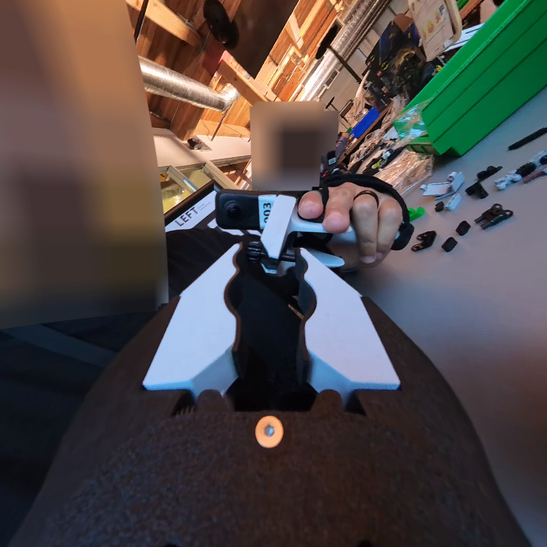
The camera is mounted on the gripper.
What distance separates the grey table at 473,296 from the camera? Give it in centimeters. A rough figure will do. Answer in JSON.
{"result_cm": 19}
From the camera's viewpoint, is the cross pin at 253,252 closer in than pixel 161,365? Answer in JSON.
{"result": false}
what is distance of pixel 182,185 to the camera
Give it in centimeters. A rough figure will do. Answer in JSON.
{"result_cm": 322}
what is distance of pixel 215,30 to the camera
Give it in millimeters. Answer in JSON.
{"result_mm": 2877}
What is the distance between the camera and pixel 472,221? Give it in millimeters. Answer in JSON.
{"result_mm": 249}
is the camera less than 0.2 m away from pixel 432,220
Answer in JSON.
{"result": false}
